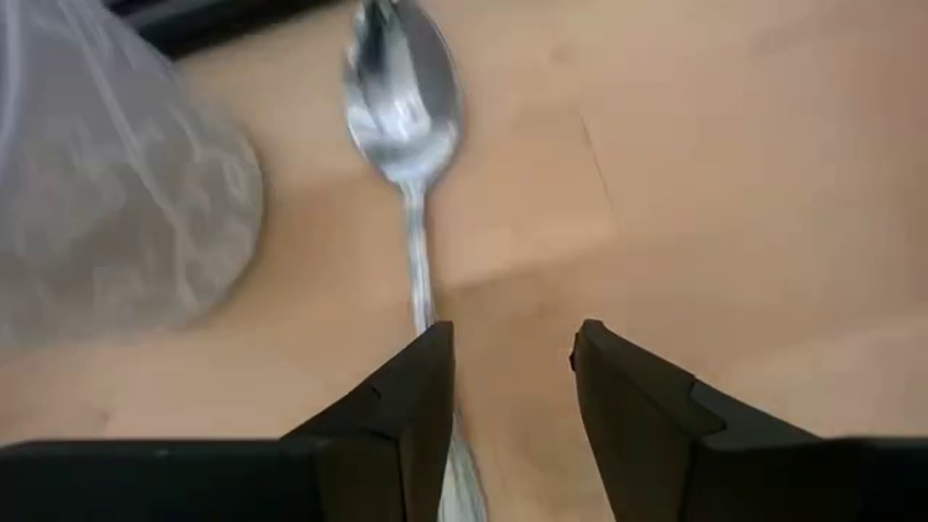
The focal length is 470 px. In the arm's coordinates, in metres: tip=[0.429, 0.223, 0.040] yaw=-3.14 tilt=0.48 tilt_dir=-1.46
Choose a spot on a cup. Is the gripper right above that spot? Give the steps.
Cup: pixel (118, 189)
Spot straight below the gripper: (507, 342)
Offset right in the image ~ -0.082 m
Offset up in the image ~ 0.034 m
Image right, in the arm's axes = (cos(yaw), sin(yaw)) = (cos(-3.14), sin(-3.14)) = (-1.000, -0.002)
Image up, in the arm's axes = (-sin(yaw), cos(yaw)) = (0.002, -1.000)
Move = offset right * image right + offset up * image up = -0.082 * (-1.000, -0.002) + 0.034 * (0.002, -1.000) = (0.082, -0.034) m
Target = tip + move = (0.429, 0.223) + (0.082, -0.034) = (0.511, 0.189) m
Length of the move = sqrt(0.082**2 + (-0.034)**2) = 0.089 m
Lined up (within 0.02 m)? 0.089 >= 0.02, so no
